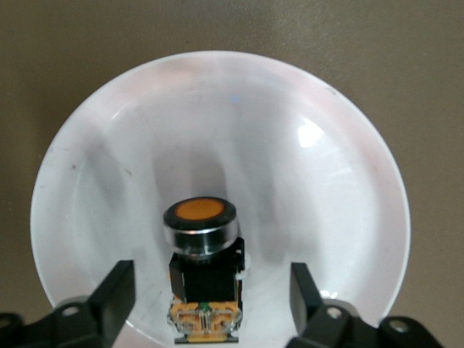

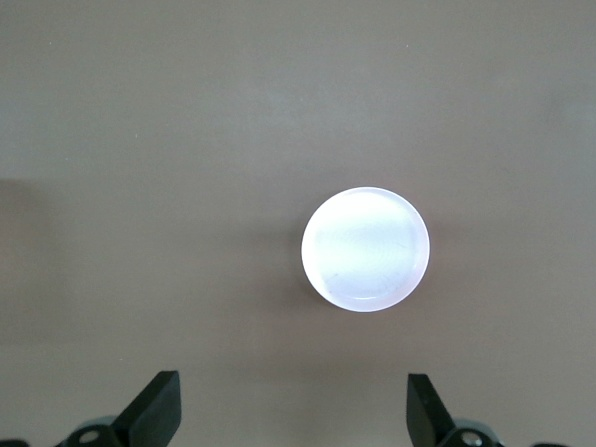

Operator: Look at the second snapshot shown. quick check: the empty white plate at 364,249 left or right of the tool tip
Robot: Hmm, right.
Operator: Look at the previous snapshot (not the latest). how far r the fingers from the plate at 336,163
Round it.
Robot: 8 centimetres, roughly.
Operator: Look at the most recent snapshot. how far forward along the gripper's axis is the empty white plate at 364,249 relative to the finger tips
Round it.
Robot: The empty white plate at 364,249 is 41 centimetres ahead.
